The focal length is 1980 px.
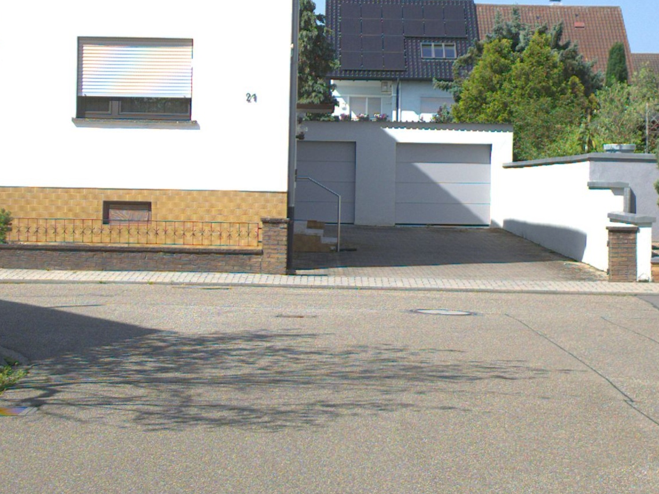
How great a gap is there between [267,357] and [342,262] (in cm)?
1647

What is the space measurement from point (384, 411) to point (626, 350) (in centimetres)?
569

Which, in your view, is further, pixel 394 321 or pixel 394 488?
pixel 394 321

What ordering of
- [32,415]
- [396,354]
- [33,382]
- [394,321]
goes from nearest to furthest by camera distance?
[32,415] < [33,382] < [396,354] < [394,321]

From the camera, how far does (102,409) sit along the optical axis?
13331 mm

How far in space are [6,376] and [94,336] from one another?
376cm

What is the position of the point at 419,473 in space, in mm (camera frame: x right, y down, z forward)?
(479, 1197, 10587)

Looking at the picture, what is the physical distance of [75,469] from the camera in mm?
10590

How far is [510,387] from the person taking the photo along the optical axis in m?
15.0

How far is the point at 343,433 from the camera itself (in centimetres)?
1213

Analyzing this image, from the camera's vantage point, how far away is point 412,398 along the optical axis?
14.0 meters

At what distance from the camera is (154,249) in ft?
98.2

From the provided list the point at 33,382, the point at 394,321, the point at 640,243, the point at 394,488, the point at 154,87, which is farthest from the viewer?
the point at 154,87

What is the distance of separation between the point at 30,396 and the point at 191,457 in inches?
135

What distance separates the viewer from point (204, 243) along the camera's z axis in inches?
1257

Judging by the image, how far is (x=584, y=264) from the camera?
34.6m

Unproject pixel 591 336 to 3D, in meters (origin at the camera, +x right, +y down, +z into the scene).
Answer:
(2.64, 0.90, 20.04)

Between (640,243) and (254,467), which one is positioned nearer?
(254,467)

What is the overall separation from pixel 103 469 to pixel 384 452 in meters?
1.69

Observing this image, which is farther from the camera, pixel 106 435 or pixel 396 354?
pixel 396 354

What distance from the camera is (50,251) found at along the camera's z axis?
98.1 feet

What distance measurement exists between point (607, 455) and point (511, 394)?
123 inches

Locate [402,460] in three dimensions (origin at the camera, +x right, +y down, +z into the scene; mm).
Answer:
(408, 1174, 11021)
